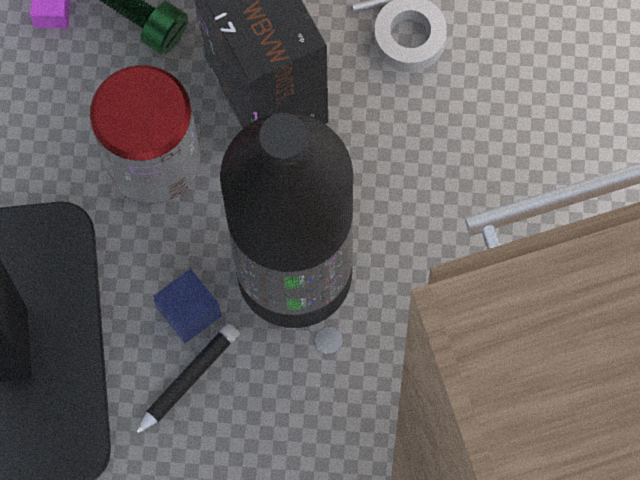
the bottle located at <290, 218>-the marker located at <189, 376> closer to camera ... the bottle
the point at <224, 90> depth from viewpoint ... 5.5 feet
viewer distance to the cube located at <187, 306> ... 5.2 feet
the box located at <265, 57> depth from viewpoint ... 5.0 feet
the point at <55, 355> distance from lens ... 5.3 feet
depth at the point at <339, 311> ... 5.3 feet
